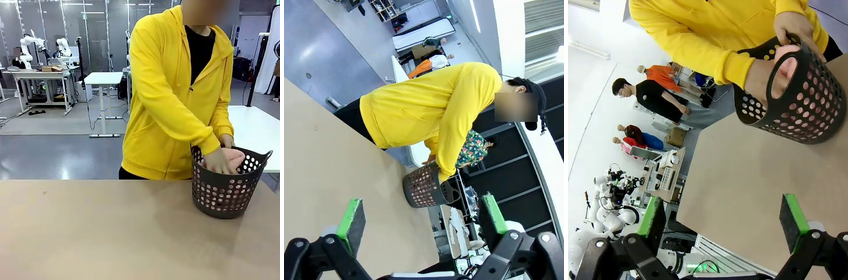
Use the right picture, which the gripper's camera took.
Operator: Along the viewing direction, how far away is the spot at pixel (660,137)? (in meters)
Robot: 4.404 meters.
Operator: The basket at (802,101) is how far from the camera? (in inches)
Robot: 14.2 inches.
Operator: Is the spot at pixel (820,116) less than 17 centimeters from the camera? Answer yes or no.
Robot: No.
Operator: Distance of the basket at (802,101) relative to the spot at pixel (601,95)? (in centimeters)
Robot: 440.1 centimeters.
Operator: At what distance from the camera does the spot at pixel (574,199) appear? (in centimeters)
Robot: 345.7 centimeters.
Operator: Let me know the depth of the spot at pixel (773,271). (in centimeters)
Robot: 44.6 centimeters.
